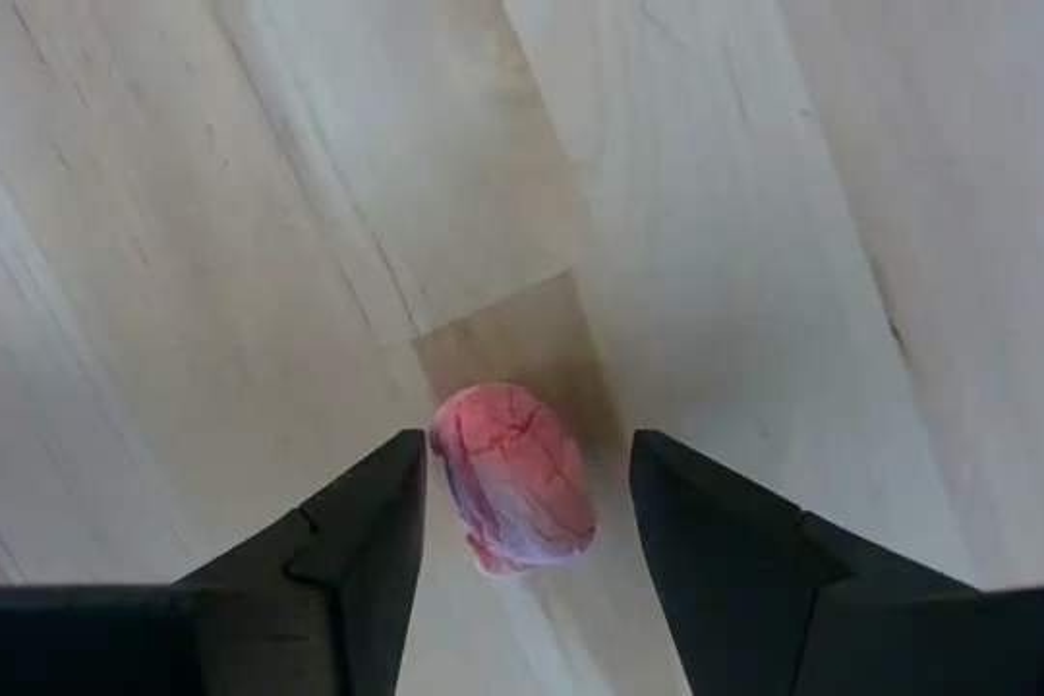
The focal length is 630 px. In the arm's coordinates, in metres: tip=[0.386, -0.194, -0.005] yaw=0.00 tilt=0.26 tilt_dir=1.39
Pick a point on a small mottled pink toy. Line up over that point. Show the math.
Small mottled pink toy: pixel (503, 443)
Going straight down, the gripper lands at: (541, 462)
Gap right in the image ≈ -0.007 m
Gap up in the image ≈ 0.007 m
Image right, in the arm's axes = (cos(yaw), sin(yaw)) = (cos(0.00), sin(0.00)) = (1.000, 0.000)
Image up, in the arm's axes = (-sin(yaw), cos(yaw)) = (0.000, 1.000)
Move = gap right × image right + gap up × image up = -0.007 × (1.000, 0.000) + 0.007 × (0.000, 1.000) = (-0.007, 0.007) m
Goal = tip + move = (0.386, -0.194) + (-0.007, 0.007) = (0.379, -0.187) m
Distance to move = √((-0.007)² + 0.007²) = 0.010 m
Lined up already (within 0.02 m)? 0.010 < 0.02, so yes
